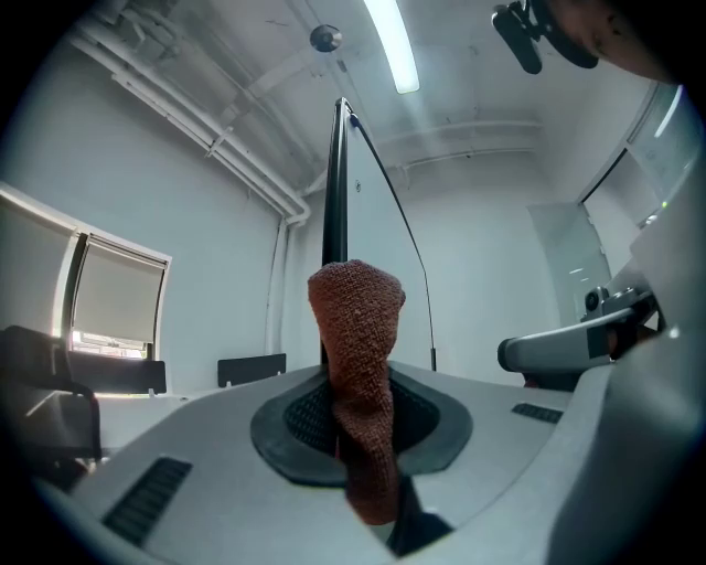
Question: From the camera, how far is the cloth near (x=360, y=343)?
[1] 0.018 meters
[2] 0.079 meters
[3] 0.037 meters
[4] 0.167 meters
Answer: [2]

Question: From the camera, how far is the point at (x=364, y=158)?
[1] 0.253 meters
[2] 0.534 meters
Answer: [1]

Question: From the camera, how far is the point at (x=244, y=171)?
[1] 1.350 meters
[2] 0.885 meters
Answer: [1]

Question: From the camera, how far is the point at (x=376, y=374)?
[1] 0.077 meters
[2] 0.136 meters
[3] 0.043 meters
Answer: [1]

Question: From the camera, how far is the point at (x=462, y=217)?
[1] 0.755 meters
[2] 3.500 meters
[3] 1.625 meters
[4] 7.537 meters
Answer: [3]

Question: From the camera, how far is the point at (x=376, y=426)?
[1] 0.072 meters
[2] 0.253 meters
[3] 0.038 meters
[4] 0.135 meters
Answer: [1]

